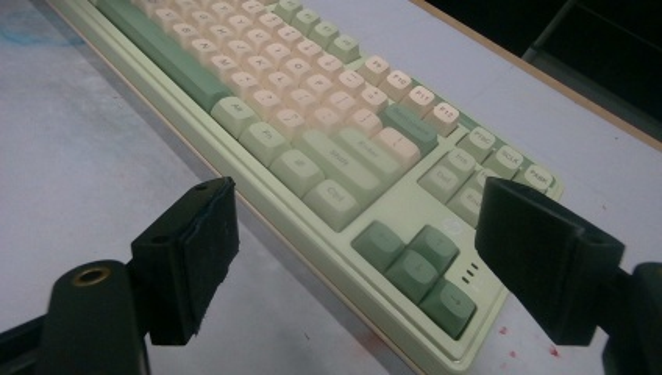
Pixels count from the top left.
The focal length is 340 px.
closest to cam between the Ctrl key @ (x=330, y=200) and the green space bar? Ctrl key
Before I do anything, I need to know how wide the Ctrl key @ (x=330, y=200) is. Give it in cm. 2.3
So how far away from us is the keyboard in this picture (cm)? 17.8
